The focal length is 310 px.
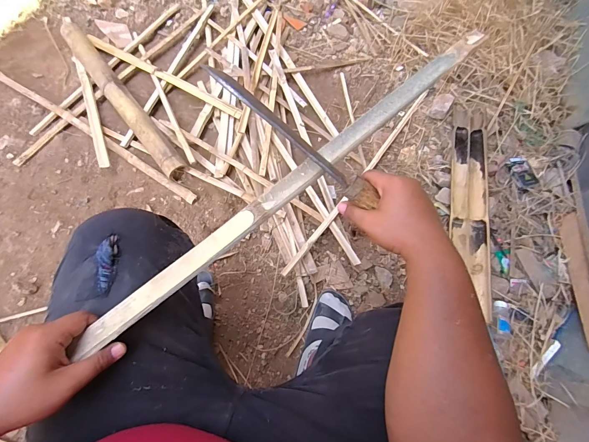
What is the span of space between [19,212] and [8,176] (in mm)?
136

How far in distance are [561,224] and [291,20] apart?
1229 millimetres

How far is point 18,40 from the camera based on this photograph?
121.7 centimetres

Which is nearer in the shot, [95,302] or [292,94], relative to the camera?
[95,302]

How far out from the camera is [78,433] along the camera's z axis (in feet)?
1.16

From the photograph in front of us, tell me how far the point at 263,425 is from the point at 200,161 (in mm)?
761

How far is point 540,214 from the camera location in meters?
0.96

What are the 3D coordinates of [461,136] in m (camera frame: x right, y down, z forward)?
(0.566, -0.284, 1.063)

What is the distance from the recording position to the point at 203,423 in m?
0.36

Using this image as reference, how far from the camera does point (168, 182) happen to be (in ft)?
3.07

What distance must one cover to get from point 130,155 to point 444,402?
99.0cm

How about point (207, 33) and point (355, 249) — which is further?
point (207, 33)

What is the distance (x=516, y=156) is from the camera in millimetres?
1040

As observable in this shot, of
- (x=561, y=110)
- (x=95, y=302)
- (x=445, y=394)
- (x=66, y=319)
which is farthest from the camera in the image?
(x=561, y=110)

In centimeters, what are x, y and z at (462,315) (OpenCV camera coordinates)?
(15.6, 8.8, 29.2)

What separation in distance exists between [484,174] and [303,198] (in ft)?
1.86

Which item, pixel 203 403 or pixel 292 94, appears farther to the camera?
pixel 292 94

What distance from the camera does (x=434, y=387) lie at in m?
0.27

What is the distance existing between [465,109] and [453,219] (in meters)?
0.48

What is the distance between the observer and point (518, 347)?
78.6 centimetres

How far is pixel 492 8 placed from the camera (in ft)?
3.95

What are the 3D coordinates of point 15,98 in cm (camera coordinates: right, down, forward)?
(-92.6, -40.6, 104.4)

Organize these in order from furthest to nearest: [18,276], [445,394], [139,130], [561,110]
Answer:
[561,110] → [139,130] → [18,276] → [445,394]
